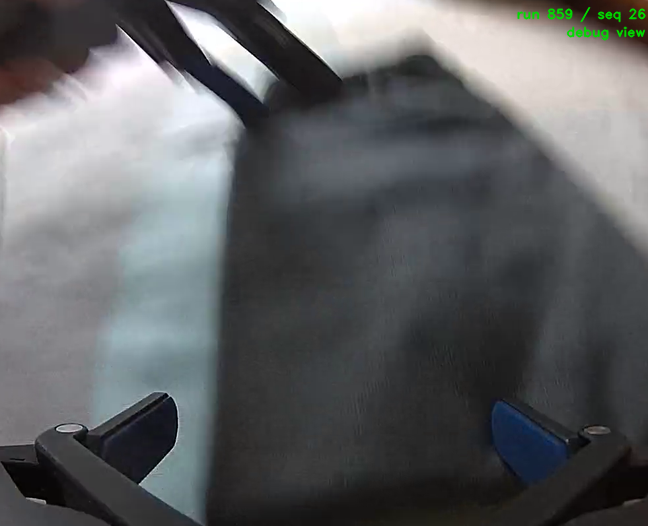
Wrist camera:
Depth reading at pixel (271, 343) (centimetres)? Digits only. 18.0
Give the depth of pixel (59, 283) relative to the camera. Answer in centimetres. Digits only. 26.6
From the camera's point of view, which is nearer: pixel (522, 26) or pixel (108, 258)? pixel (108, 258)
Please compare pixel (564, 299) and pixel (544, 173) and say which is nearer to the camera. pixel (564, 299)
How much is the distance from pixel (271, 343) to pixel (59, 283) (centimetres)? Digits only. 16.5
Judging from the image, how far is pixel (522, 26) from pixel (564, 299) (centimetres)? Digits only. 45.1
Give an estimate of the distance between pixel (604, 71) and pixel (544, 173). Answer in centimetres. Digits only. 24.5
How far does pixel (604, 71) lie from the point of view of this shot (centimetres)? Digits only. 37.3
